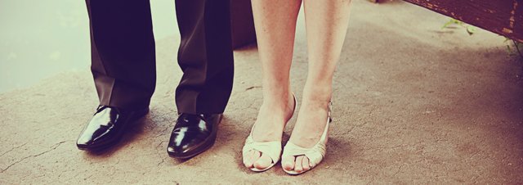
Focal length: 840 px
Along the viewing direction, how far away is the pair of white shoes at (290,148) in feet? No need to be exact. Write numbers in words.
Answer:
Seven feet
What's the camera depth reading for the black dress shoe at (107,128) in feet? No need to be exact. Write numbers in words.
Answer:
Seven feet
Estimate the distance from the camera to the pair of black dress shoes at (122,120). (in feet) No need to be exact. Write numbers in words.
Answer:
Eight feet
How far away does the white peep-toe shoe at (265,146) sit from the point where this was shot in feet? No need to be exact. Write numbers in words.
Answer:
Seven feet
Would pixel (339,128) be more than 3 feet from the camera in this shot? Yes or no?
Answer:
Yes
